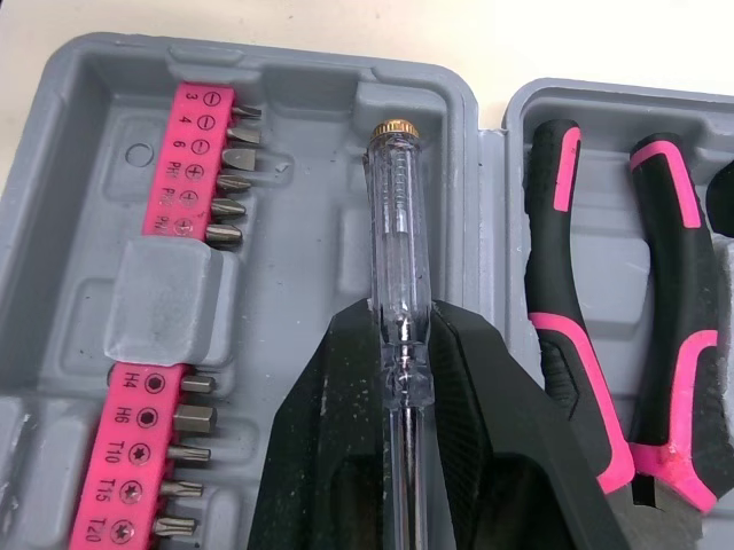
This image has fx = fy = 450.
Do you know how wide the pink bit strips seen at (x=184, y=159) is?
1.6 centimeters.
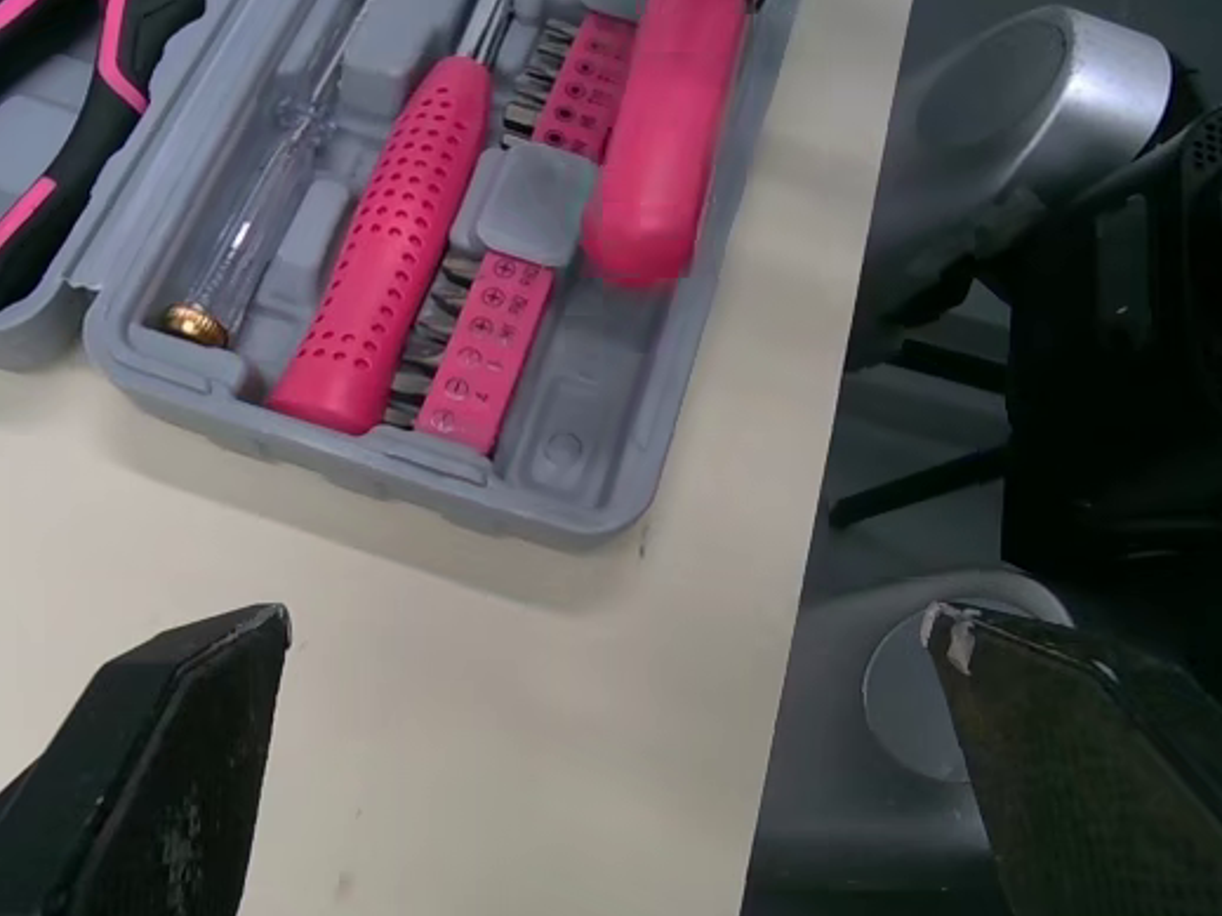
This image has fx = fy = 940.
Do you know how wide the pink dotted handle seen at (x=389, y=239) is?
2.1 centimeters.
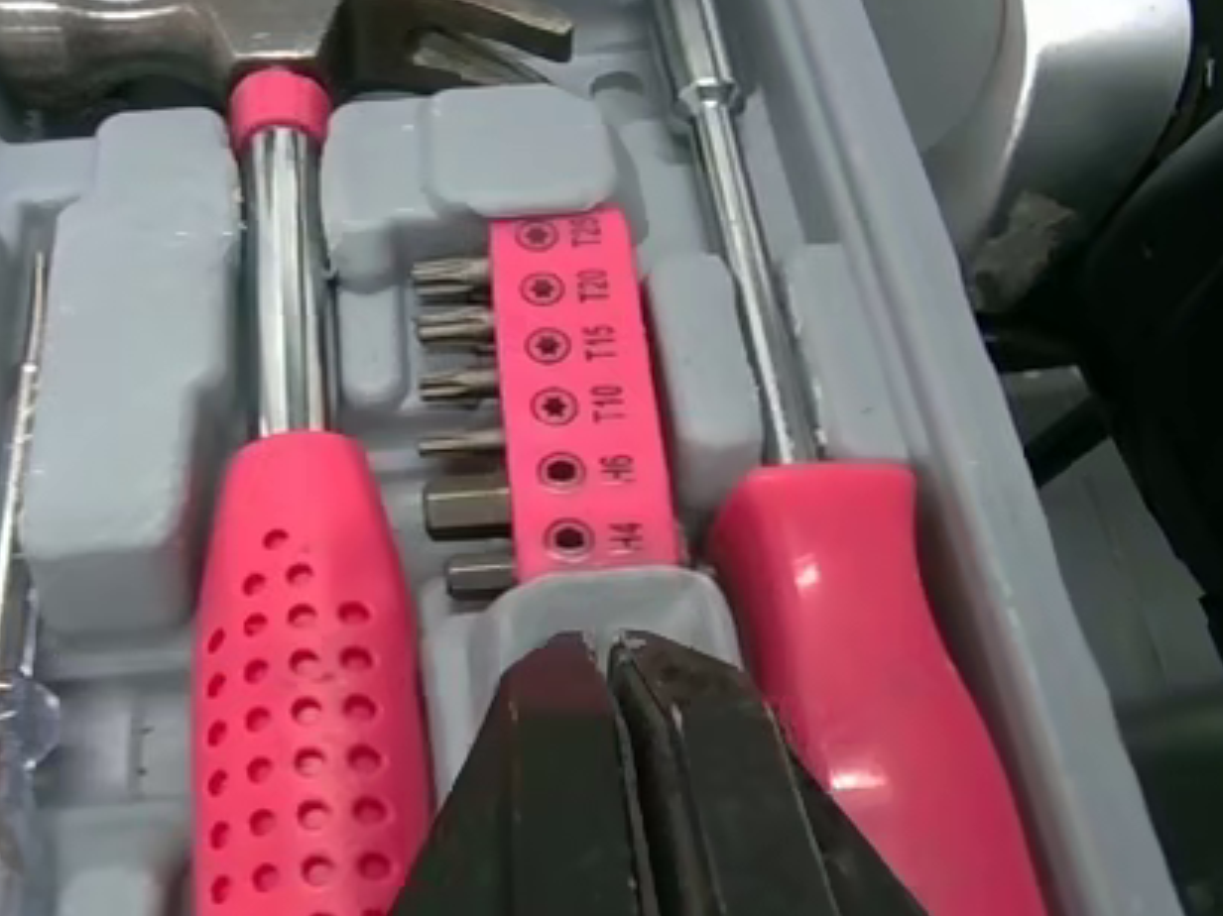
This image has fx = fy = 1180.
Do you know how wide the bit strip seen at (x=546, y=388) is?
1.5 centimeters.
